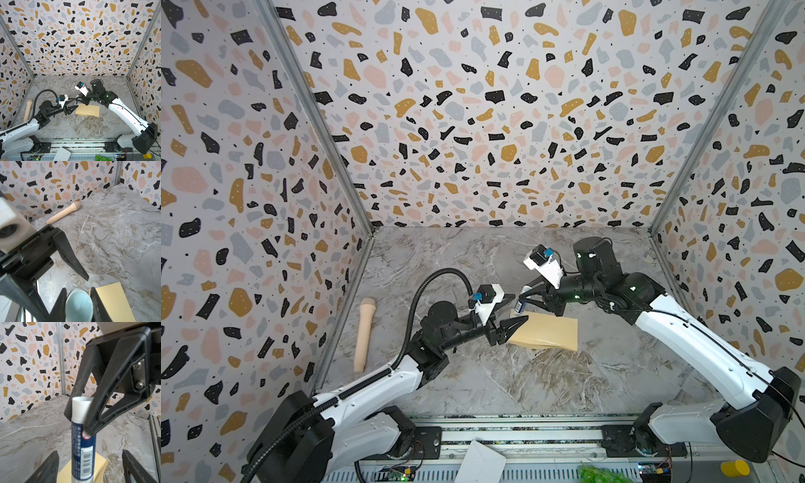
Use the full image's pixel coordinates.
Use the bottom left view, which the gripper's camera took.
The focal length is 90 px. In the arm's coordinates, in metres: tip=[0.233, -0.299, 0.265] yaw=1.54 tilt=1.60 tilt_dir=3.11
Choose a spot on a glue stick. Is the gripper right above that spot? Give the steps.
Glue stick: pixel (83, 445)
Spot straight below the gripper: (90, 457)
Error right in the image ≈ -0.007 m
Error up in the image ≈ -0.002 m
Image right, in the arm's axes = (cos(yaw), sin(yaw)) = (cos(1.54), sin(1.54)) = (0.031, 1.000)
Image up, in the arm's axes = (-sin(yaw), cos(yaw)) = (-1.000, 0.031)
Move = error right × image right + error up × image up = -0.007 × (0.031, 1.000) + (-0.002) × (-1.000, 0.031) = (0.002, -0.007) m
New position = tip + move = (0.233, -0.299) + (0.002, -0.007) = (0.235, -0.306) m
Distance to move = √(0.002² + (-0.007)²) = 0.007 m
Lined up (within 0.02 m)? 0.007 < 0.02, so yes
